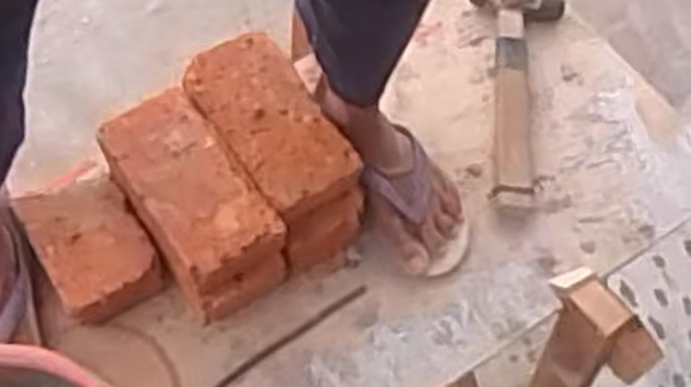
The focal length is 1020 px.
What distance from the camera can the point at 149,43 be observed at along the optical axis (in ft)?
8.695

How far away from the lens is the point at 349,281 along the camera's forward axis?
3.457ft

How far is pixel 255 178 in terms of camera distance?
98.5 cm

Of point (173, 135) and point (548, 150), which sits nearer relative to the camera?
point (173, 135)

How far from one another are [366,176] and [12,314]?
14.65 inches

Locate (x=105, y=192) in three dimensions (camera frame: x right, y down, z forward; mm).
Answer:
(-241, -1, 1011)

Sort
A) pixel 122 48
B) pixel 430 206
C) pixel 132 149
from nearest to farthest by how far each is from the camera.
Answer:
pixel 132 149
pixel 430 206
pixel 122 48

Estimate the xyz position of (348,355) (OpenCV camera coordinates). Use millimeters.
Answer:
(2, 162, 1020)

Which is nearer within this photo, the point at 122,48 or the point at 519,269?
the point at 519,269

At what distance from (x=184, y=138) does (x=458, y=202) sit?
301 millimetres

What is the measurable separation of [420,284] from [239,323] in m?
0.190

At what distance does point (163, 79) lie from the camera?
263.2 centimetres

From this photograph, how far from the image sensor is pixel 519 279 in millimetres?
1069

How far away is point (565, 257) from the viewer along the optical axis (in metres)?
1.093

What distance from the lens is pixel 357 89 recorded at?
0.997 metres

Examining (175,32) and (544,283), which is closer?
(544,283)

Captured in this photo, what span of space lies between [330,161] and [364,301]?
6.00 inches

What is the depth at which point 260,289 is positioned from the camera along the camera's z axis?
1.029m

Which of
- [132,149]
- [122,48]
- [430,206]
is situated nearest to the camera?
[132,149]

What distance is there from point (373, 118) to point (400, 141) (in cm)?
4.2

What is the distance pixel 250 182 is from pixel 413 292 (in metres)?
0.208

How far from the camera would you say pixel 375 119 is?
1.057 meters

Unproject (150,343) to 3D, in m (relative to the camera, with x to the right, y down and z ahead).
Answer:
(-0.192, 0.149, 1.001)
